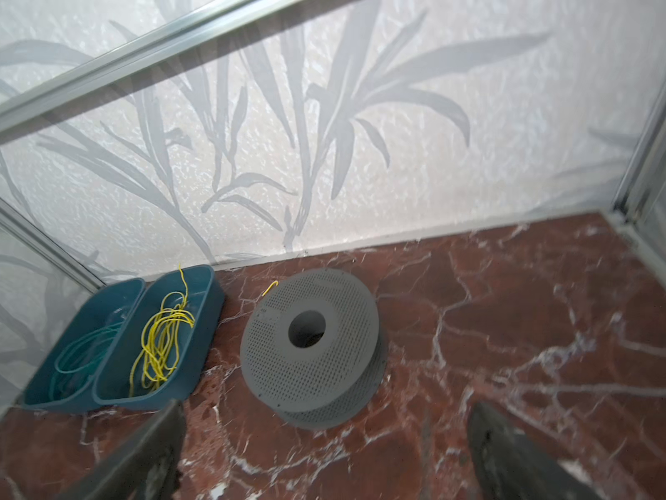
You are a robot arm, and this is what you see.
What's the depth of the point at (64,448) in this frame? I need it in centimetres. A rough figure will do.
Depth: 45 centimeters.
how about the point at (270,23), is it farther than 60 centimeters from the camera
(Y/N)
N
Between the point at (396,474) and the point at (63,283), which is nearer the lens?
The point at (396,474), it seems.
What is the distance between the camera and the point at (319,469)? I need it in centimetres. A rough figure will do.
33 centimeters, roughly.
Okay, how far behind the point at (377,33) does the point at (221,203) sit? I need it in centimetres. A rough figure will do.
About 20 centimeters.
